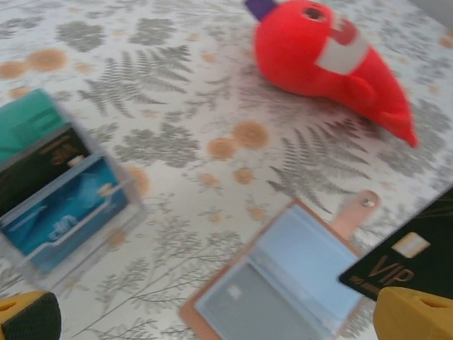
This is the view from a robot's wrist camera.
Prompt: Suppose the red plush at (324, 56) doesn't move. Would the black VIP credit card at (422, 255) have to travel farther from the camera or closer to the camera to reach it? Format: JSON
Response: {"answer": "farther"}

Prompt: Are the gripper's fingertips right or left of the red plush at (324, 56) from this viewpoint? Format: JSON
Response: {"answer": "left"}

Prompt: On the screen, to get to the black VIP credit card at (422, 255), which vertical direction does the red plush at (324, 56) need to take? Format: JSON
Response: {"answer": "down"}

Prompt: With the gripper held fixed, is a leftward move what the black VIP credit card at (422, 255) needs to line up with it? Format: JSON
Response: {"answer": true}

